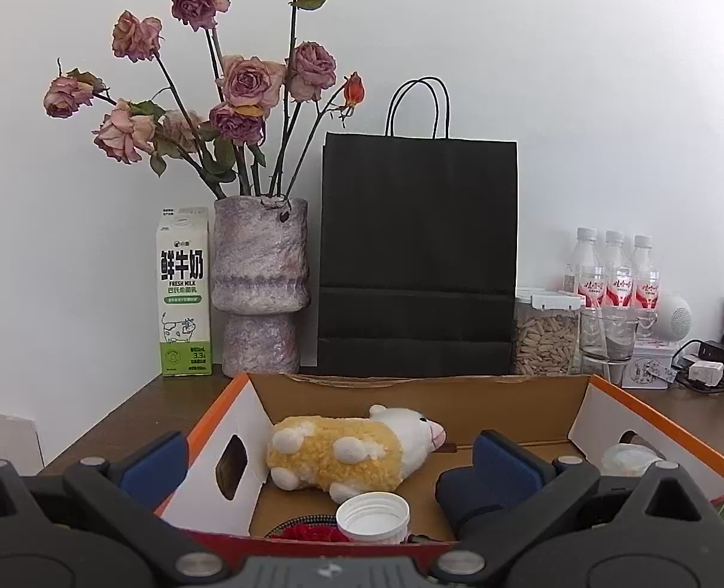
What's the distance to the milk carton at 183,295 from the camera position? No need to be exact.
~571 millimetres

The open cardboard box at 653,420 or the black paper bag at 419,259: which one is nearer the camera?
The open cardboard box

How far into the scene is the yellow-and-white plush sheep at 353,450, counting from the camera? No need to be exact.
~278 millimetres

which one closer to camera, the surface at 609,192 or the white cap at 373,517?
The white cap at 373,517

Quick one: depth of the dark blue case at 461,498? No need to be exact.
~263 millimetres

